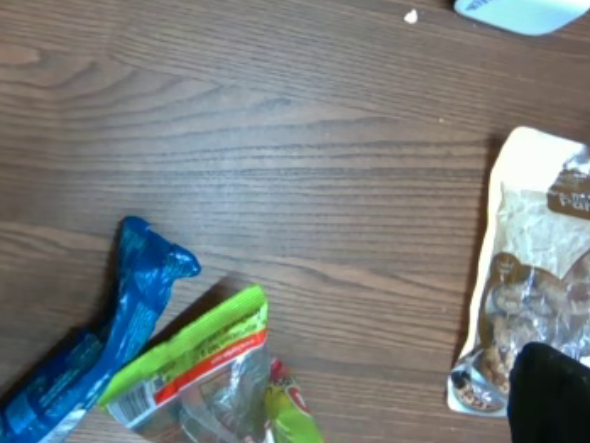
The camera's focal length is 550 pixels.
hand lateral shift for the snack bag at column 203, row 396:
0.6 cm to the left
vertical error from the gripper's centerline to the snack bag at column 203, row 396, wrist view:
20.2 cm down
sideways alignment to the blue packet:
11.2 cm to the left
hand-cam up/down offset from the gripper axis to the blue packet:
21.3 cm down
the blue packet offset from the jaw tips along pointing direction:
16.9 cm
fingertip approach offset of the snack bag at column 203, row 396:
17.9 cm
